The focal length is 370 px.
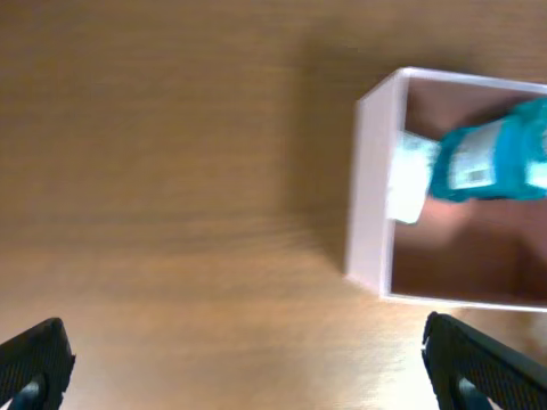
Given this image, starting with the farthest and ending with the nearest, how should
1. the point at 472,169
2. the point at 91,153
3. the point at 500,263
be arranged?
the point at 500,263 → the point at 91,153 → the point at 472,169

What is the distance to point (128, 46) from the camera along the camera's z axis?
373 mm

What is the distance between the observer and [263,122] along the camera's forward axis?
1.274ft

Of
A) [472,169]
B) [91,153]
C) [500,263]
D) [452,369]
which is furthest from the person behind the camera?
[500,263]

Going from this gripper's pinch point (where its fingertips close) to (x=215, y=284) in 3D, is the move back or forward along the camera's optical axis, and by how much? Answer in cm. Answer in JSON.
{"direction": "forward", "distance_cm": 28.2}

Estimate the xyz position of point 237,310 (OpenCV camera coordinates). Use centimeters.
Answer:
(-3.7, 10.8, 37.9)

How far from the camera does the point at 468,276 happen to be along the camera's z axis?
1.345 feet

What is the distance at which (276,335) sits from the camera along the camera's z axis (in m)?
0.383

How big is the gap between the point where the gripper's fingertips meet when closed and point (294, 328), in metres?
0.307

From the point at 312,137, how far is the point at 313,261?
13.1 centimetres

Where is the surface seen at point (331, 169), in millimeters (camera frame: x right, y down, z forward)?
(60, -38, 396)

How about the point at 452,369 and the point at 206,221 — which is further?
the point at 206,221

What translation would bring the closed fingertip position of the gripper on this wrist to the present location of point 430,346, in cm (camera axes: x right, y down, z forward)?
(4.6, 0.2, 0.1)

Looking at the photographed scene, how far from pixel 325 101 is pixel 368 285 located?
0.195 m

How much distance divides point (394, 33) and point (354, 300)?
29.2 centimetres

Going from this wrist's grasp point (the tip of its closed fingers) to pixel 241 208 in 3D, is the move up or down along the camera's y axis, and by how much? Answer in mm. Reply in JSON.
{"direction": "up", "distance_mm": 30}

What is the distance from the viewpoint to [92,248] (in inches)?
14.23

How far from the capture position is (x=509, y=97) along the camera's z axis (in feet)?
1.133

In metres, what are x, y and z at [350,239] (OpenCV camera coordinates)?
(0.079, 0.036, 0.389)

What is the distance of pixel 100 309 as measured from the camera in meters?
0.361

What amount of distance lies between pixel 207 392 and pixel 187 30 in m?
0.375

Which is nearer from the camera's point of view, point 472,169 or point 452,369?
point 452,369

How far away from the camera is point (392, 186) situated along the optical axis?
30.6 cm

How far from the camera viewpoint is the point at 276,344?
38.3 centimetres

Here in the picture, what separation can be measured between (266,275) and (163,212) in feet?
0.405

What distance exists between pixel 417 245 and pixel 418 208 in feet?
0.154
